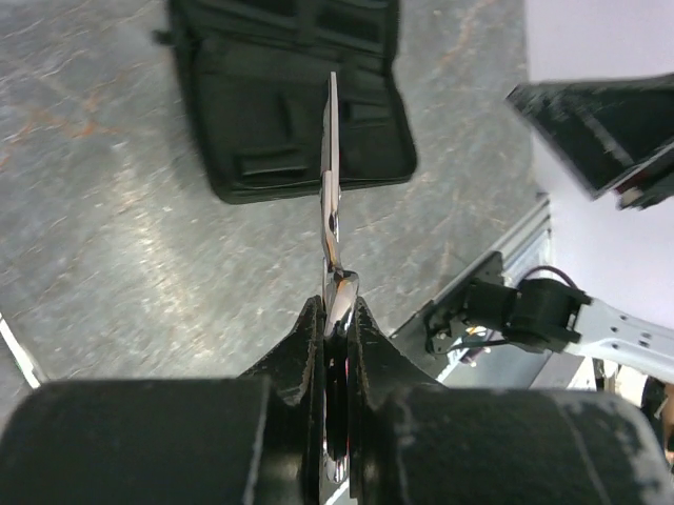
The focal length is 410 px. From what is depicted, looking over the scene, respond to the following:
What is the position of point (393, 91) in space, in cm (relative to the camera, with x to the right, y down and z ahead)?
(5.0, -16.2, 40.8)

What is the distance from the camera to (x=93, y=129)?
0.247 m

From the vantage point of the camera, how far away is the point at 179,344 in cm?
30.5

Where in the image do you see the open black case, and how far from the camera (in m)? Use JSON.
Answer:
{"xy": [286, 105], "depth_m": 0.320}

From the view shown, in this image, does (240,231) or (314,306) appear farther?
(240,231)

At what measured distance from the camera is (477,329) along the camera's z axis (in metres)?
0.610

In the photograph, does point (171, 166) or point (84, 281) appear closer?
point (84, 281)

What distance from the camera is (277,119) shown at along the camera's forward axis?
0.312m

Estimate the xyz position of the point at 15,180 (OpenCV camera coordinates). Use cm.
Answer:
(-18.1, -4.1, 22.5)

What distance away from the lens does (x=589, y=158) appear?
228mm

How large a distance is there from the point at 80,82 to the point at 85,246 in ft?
0.320

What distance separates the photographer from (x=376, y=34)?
38.4cm

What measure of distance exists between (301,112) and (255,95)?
4.1 centimetres

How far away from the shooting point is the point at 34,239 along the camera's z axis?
0.235 meters

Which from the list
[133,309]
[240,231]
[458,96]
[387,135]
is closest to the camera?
[133,309]

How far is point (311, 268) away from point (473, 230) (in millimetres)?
297

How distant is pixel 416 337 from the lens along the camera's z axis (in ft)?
1.704

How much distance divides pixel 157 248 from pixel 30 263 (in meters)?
0.072
